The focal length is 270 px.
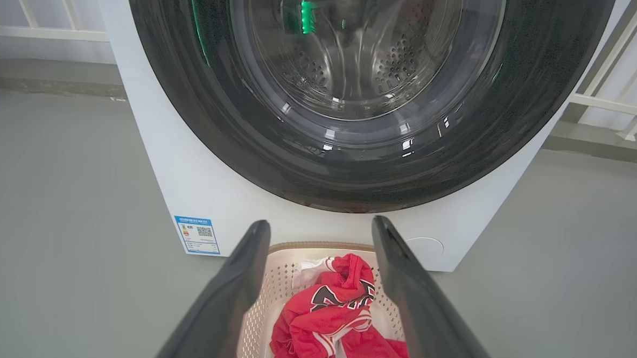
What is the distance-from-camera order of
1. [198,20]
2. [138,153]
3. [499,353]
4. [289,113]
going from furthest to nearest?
[138,153]
[499,353]
[289,113]
[198,20]

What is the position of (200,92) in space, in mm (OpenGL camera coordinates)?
(-133, 97, -297)

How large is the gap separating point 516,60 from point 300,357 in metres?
0.457

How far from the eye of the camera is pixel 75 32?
819 mm

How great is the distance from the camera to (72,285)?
18.40 inches

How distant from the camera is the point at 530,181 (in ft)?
2.828

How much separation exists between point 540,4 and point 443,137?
158mm

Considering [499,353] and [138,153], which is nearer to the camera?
[499,353]

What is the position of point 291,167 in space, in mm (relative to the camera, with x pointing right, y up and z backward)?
(-36, 15, -355)

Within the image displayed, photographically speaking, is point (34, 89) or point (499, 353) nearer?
point (499, 353)

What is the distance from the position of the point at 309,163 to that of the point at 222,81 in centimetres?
14.3

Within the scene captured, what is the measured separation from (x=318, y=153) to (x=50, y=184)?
27.35 inches

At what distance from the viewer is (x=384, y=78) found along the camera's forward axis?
0.321m

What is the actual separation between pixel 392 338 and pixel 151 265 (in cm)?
46.5

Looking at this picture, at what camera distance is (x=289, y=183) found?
36.7 centimetres

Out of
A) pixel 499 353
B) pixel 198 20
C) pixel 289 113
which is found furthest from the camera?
pixel 499 353

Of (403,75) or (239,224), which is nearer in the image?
(403,75)

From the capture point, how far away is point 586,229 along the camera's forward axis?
27.38 inches

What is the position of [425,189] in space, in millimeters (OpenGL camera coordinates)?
(146, -15, -357)

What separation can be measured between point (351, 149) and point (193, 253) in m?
0.382

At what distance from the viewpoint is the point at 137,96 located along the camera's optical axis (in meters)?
0.333

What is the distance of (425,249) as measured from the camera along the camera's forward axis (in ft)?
1.651

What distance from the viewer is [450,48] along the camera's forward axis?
0.929ft
